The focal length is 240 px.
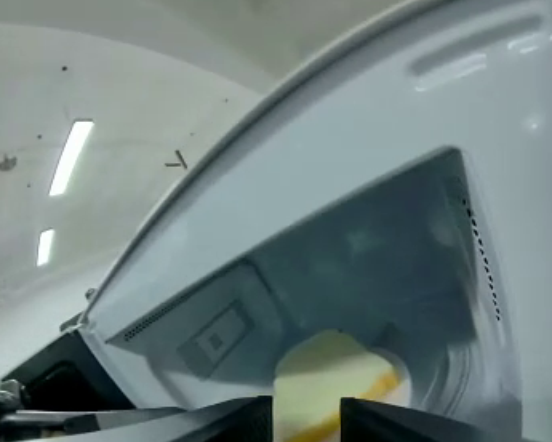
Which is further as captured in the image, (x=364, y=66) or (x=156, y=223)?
(x=156, y=223)

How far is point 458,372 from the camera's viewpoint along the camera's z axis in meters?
0.132

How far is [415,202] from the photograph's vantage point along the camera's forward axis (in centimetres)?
26.1

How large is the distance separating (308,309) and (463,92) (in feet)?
1.221

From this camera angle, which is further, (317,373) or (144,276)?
(317,373)

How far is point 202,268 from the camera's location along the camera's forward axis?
0.299 ft

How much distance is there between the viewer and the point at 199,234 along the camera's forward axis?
0.283 feet

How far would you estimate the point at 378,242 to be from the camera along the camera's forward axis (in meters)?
0.298

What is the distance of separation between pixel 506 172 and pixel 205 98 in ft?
13.700

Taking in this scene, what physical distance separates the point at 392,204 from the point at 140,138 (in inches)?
159.31

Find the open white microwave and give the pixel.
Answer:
(444,236)

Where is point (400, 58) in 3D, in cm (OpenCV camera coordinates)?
(2.6, -3.8, 4.7)

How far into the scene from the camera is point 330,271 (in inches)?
13.41

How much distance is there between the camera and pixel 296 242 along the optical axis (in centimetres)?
35.8

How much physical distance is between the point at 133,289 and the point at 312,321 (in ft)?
1.030

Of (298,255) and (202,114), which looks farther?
(202,114)

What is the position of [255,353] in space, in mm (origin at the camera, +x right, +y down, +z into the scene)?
(-36, 194, 326)

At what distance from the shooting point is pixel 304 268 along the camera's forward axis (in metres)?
0.361
